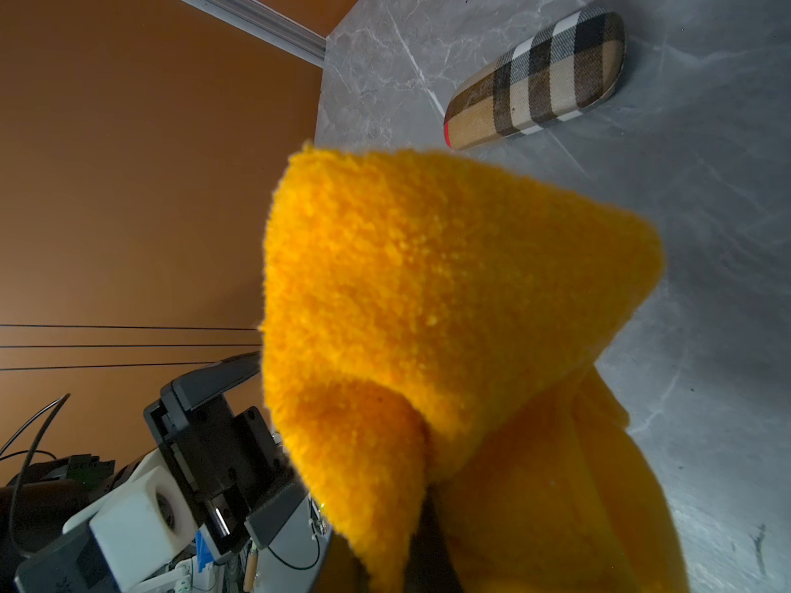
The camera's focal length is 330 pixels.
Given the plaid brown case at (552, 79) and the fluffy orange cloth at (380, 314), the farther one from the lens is the plaid brown case.
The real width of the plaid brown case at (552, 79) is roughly 66 millimetres.
